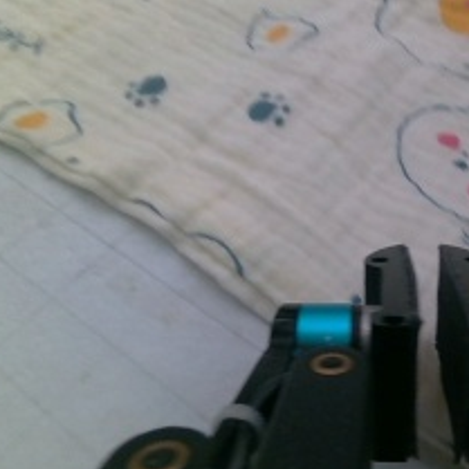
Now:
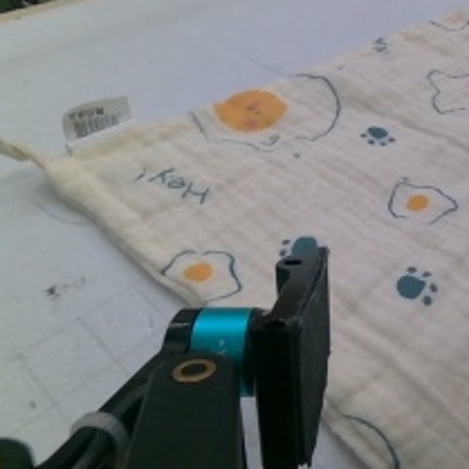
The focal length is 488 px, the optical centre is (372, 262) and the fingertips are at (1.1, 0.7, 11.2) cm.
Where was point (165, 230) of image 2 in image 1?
out of view
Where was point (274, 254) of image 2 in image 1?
[120, 97]
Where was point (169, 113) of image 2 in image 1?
out of view
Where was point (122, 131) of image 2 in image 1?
out of view
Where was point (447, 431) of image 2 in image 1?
[292, 234]
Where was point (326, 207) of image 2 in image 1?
[177, 46]
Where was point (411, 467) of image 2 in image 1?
[254, 270]
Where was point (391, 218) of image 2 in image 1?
[248, 50]
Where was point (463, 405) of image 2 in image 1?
[310, 210]
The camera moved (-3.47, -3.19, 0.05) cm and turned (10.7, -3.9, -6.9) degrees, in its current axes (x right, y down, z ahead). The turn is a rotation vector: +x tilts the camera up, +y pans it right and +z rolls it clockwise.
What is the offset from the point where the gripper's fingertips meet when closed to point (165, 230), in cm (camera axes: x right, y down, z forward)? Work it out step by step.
Same point in image 1: out of view, so can't triangulate
Depth ≈ 18.8 cm
Right of the camera = (x - centre x) * depth / focal length = (165 - 372) * 18.8 / 488 = -8.0 cm
Down from the camera = (y - centre y) * depth / focal length = (230 - 262) * 18.8 / 488 = -1.2 cm
Offset = (right, down, depth) - fingertips = (-8.0, -1.2, 18.8) - (1.1, 0.7, 11.2) = (-9.1, -1.9, 7.6) cm
Between the fingers? no
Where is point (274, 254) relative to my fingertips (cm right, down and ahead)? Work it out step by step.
Same point in image 1: (120, 97)
Lens distortion: small
Without the rotation = (120, 97) rotated by (-10.7, 3.9, 6.9) degrees = (186, 172)
Parallax in x = 186 - 274 = -88 px
Pixels from centre = 186 - 372 = -186 px
Depth = (focal length * move right - pixels from centre * move ahead) / parallax = (488 * (-3.47) - (-186) * 0.05) / (-88) = (-1693.36 - (-9.3)) / (-88) = -1684.06 / (-88) = 19.1 cm
Right of the camera = (x - centre x) * depth / focal length = (274 - 372) * 19.1 / 488 = -3.8 cm
Down from the camera = (y - centre y) * depth / focal length = (254 - 262) * 19.1 / 488 = -0.3 cm
Offset = (right, down, depth) - fingertips = (-3.8, -0.3, 19.1) - (1.1, 0.7, 11.2) = (-4.9, -1.0, 7.9) cm
Between the fingers? no
